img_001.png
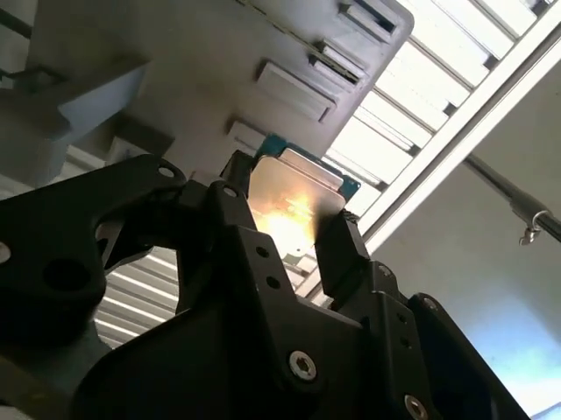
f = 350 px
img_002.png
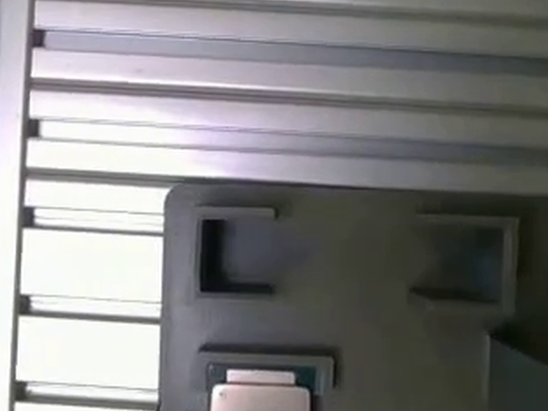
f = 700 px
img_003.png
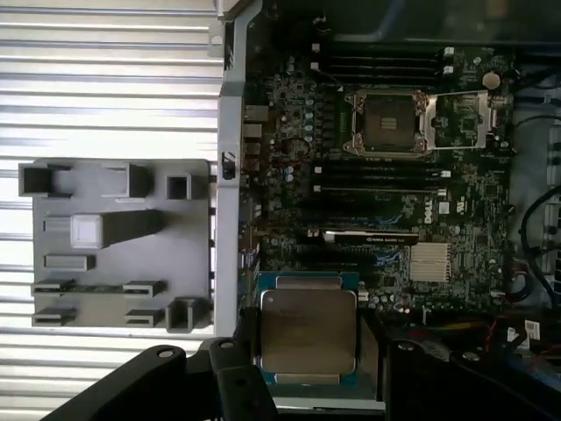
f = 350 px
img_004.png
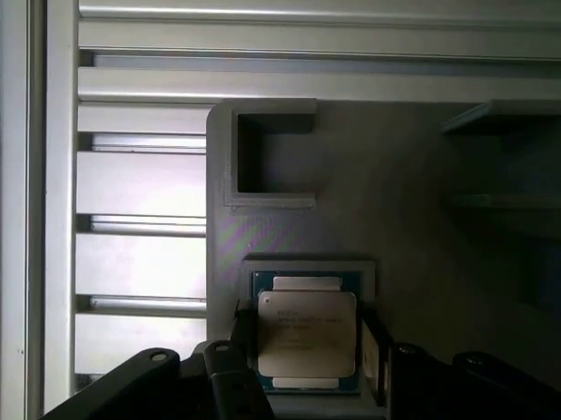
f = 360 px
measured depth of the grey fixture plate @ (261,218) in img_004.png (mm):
164
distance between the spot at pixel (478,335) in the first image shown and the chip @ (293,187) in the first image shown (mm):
1955
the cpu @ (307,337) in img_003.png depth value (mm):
156
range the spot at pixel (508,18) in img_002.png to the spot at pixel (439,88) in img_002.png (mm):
43
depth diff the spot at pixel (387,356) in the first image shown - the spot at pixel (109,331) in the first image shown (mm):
-319
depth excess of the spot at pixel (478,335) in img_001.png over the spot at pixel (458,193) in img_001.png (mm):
440
